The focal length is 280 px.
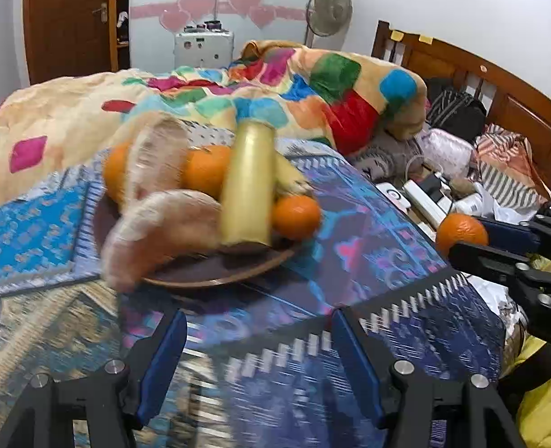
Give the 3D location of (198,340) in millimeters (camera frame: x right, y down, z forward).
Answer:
(-46, 70, 151)

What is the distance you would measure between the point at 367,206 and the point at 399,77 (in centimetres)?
47.8

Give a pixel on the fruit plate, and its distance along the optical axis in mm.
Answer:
(215,282), 158 mm

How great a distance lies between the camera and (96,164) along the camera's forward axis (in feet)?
1.201

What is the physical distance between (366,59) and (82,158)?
68.2 cm

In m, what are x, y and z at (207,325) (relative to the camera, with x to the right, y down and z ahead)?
(-0.042, 0.062, 0.160)

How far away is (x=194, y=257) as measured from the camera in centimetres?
18.7

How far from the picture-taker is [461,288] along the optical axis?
0.672ft

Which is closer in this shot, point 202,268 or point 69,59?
point 202,268

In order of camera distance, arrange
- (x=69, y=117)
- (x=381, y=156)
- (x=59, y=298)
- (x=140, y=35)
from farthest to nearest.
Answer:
(x=140, y=35) → (x=381, y=156) → (x=69, y=117) → (x=59, y=298)

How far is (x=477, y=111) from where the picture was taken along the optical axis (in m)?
0.814

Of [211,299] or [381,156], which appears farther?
[381,156]

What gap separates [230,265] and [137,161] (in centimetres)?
10.0

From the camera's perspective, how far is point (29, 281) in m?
0.157

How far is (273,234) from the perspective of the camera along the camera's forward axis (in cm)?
18.8

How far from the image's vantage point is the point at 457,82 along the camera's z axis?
99.1 cm

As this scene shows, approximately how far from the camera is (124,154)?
20.1cm

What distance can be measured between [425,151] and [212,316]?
926 millimetres
